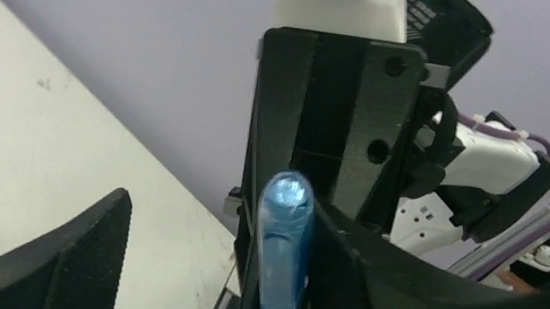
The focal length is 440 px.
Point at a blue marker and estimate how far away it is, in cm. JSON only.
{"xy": [286, 209], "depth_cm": 10.4}
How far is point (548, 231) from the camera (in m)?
0.689
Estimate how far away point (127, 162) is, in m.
0.750
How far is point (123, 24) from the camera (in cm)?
83.0
